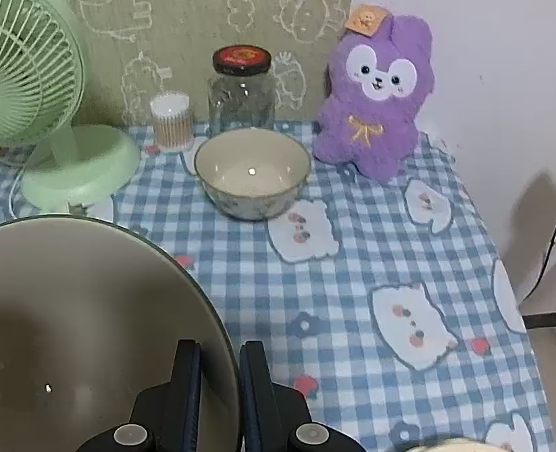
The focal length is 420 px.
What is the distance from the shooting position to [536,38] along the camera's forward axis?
52.1 centimetres

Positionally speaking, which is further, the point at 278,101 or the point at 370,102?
the point at 278,101

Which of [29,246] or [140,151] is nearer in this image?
[29,246]

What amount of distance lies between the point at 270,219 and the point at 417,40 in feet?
0.97

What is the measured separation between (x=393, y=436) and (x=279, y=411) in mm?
287

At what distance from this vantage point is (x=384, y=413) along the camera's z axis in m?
0.33

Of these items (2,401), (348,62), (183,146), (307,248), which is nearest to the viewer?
(2,401)

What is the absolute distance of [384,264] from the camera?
451 mm

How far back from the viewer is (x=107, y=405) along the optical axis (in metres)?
0.14

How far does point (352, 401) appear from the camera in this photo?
0.34 meters

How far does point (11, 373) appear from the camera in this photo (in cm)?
13.3

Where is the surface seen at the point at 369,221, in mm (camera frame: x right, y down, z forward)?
(111, -5, 494)

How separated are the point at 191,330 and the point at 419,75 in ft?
1.54

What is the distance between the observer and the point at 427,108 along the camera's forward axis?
0.62 meters

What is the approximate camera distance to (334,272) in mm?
436

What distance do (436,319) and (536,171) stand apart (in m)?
0.52

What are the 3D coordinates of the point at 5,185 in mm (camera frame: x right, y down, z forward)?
(-382, -63, 498)
